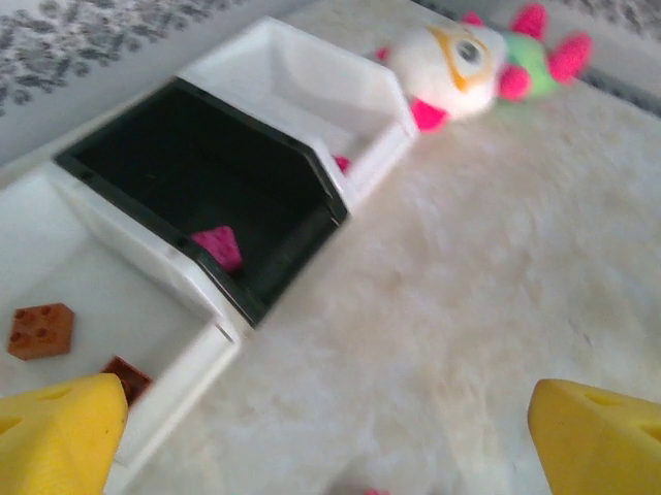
Input: If this photo were printed on thin paper and viewed from the back against a light, which side would the black bin seen at (184, 162) be on, left or right?
Output: Right
Input: Which side of the orange lego seen at (42, 329), right or left from the camera's view, can a gripper come in from sideways with no risk of bumping the pink brick seen at (219, 241)?
Output: Left
Input: Poking the orange lego seen at (42, 329) so it drifts toward the pink brick seen at (219, 241): right or left side, as the camera sees it?
Output: Left
Input: If only the right half of the picture were blacked out, would the black bin seen at (184, 162) be mostly blacked out too?
Output: No
Input: If pixel rows were numbered from the bottom of the photo upward, which of the orange lego seen at (42, 329) or the pink brick seen at (219, 241) would sit on a lower-numbered row?
Output: The orange lego
